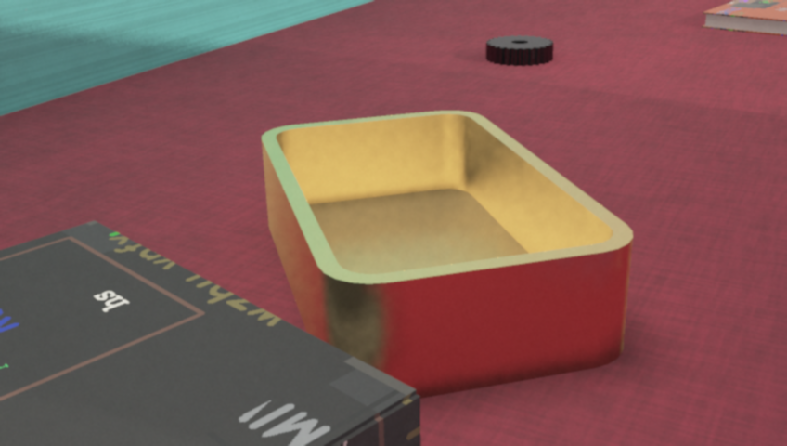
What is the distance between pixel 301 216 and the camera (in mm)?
223

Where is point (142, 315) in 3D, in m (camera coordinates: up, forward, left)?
(-0.021, 0.201, 0.057)

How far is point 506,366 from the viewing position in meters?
0.204

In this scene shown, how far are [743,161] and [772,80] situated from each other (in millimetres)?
137

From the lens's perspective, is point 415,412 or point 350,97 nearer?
point 415,412

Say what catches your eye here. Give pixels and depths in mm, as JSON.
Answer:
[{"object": "tray", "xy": [441, 217], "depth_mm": 291}]

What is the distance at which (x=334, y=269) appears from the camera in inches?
7.64

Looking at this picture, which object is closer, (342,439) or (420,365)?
(342,439)

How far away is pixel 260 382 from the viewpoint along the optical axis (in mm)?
174

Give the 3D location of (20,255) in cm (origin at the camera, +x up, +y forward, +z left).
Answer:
(-0.8, 23.2, 9.7)

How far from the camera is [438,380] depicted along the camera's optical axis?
20.0 centimetres

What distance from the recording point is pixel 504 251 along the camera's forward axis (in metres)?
0.266

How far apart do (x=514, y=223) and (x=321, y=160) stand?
7.0 centimetres

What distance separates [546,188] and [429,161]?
0.071 metres

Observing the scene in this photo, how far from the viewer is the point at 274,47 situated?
1.842 feet

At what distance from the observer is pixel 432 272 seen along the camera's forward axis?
19.2cm

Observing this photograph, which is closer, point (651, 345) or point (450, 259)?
point (651, 345)
